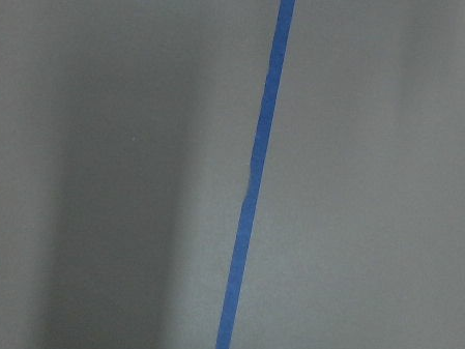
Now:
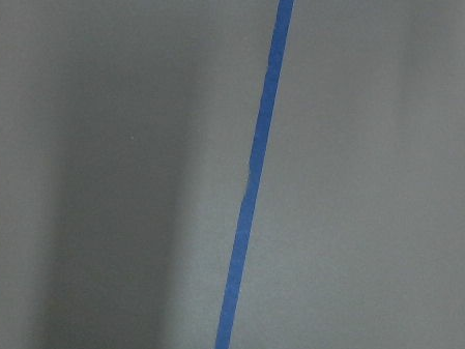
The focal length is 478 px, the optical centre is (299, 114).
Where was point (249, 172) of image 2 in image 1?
[249, 173]
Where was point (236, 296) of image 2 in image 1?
[237, 297]
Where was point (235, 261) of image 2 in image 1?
[236, 262]
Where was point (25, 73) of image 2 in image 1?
[26, 74]
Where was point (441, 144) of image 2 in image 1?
[442, 146]
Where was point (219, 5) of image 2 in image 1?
[220, 7]
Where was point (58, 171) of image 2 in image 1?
[59, 172]
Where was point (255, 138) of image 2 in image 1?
[256, 139]
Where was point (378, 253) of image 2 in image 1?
[378, 254]
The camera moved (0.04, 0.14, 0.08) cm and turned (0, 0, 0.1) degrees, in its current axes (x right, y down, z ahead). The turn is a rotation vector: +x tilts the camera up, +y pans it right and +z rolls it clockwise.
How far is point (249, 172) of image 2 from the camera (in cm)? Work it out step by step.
Match in image 1: (249, 173)
Lens distortion: small
Corrected for the turn = (249, 173) rotated by (0, 0, -0.1) degrees = (249, 173)
Parallax in y = 173 - 172 = 1 px, too small to triangulate
Depth by eye ≈ 34.0 cm
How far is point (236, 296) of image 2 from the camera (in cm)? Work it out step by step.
Match in image 1: (237, 297)
Lens distortion: small
Corrected for the turn = (237, 297) rotated by (0, 0, -0.1) degrees = (237, 297)
Parallax in x = 237 - 236 = 1 px, too small to triangulate
Depth by eye ≈ 34.5 cm
